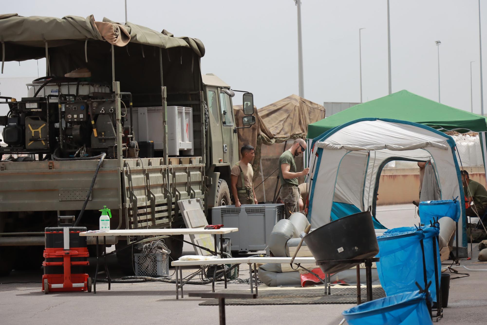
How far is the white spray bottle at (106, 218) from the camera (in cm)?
1625.0
